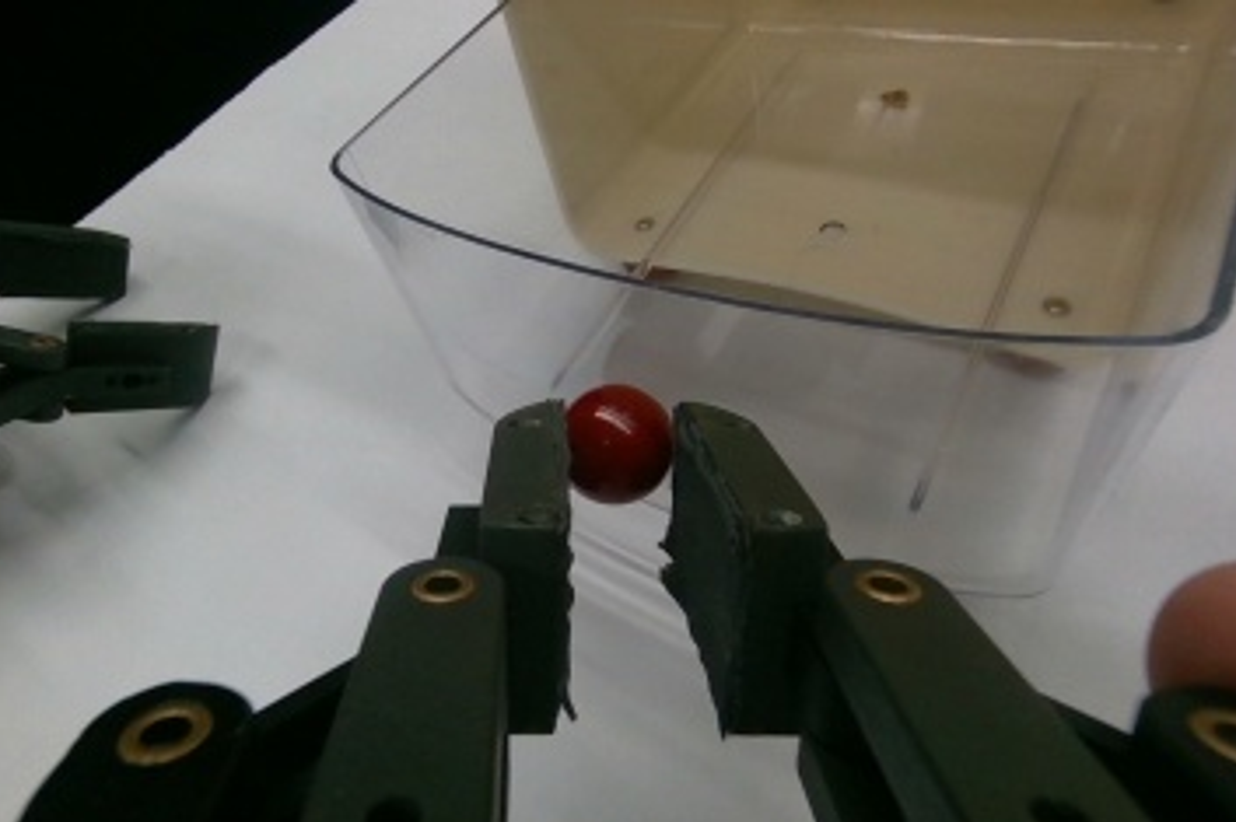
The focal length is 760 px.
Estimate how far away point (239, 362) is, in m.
0.234
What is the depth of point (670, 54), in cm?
21.6
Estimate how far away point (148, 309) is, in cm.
26.5
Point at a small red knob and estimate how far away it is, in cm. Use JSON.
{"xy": [621, 438], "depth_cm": 10.7}
